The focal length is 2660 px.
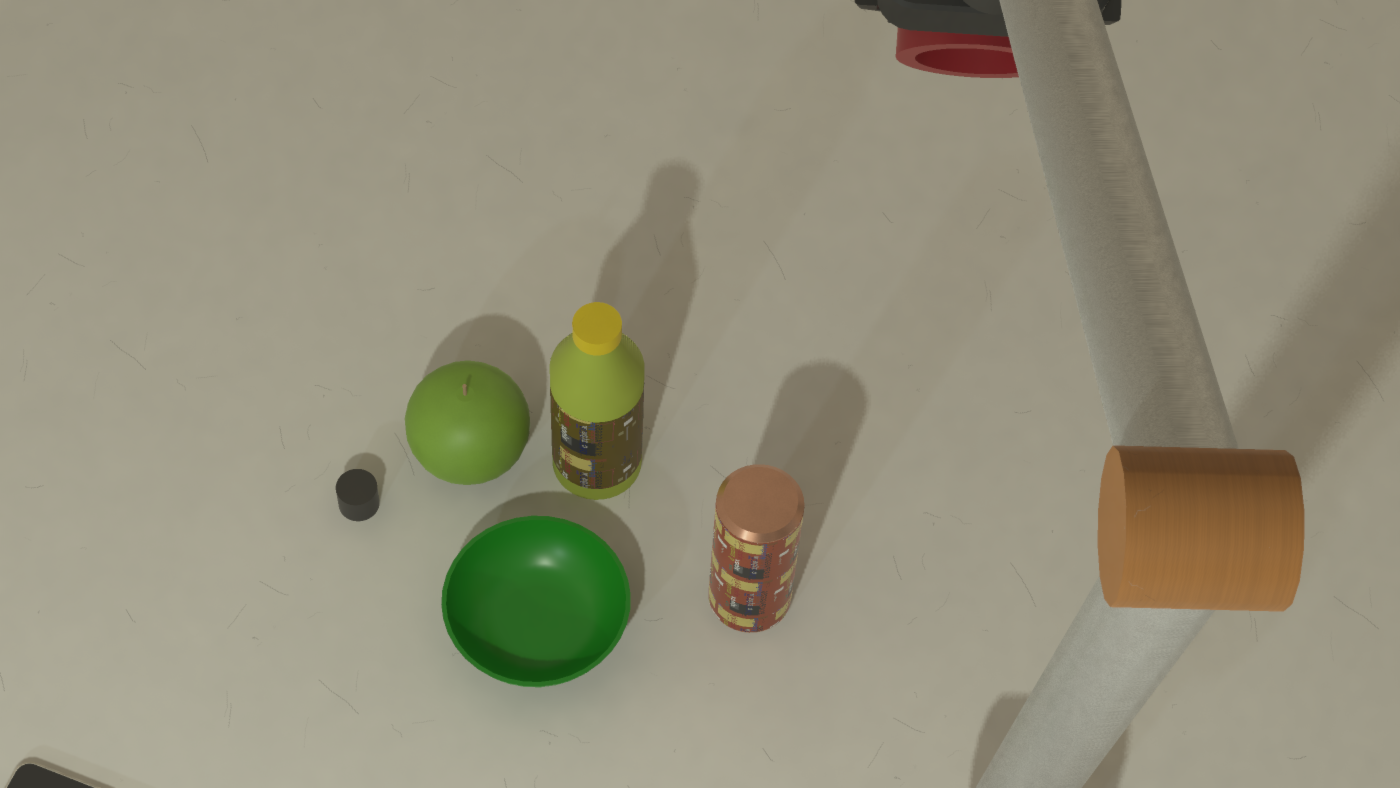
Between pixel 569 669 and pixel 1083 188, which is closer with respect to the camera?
pixel 1083 188

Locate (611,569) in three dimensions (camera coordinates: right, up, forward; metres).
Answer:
(-0.056, -0.111, 1.684)

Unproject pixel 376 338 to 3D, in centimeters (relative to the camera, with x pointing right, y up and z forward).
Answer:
(-21.8, 3.7, 179.4)

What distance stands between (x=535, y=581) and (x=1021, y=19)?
1.980 feet

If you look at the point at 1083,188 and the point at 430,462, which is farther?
the point at 430,462

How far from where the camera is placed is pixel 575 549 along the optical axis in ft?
5.571

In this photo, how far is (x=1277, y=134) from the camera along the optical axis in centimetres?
190.4

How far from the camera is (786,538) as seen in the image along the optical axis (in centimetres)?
158.7

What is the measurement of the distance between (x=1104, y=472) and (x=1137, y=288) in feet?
0.328

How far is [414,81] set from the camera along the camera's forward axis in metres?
1.902

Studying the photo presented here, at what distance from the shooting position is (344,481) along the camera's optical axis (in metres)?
1.713

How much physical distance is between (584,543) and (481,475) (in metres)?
0.079

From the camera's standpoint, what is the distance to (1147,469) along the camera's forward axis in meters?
0.942

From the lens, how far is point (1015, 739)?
1.250 meters

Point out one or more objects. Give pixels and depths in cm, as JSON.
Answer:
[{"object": "bottle", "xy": [597, 405], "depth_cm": 163.3}, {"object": "can", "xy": [755, 547], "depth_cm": 158.6}]

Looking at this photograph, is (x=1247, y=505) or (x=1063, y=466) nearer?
(x=1247, y=505)

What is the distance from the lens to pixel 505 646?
1679 mm

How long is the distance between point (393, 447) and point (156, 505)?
15.7cm
